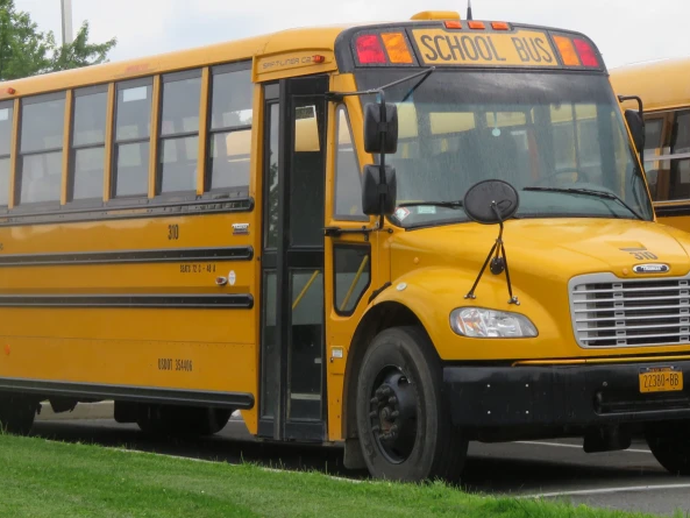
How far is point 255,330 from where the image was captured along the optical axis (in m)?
11.8

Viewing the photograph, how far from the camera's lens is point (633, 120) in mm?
11681

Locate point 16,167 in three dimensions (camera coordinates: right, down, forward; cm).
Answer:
(-271, -76, 1501)

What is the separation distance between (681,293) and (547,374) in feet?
3.09

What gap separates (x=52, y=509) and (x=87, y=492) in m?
0.65

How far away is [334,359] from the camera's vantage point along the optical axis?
11032 mm

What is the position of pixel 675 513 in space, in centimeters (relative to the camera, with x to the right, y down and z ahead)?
(149, 115, 826)

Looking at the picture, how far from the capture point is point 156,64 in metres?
13.3

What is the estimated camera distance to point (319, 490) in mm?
9304

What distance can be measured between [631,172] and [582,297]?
1.72 metres

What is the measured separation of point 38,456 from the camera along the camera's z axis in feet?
37.8

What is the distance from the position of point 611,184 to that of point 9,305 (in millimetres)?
5928

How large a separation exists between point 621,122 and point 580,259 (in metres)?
1.92

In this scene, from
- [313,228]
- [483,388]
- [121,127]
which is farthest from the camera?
[121,127]

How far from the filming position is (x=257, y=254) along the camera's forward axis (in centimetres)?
1182

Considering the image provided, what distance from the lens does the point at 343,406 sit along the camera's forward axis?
10.8 metres

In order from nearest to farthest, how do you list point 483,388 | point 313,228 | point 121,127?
point 483,388 → point 313,228 → point 121,127

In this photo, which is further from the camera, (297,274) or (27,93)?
(27,93)

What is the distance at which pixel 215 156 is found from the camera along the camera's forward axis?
12.4 m

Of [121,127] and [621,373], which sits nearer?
[621,373]

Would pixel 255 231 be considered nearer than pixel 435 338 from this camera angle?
No

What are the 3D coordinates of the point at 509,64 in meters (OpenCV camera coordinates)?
(1.01, -1.20, 11.29)

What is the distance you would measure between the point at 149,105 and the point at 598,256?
456 centimetres
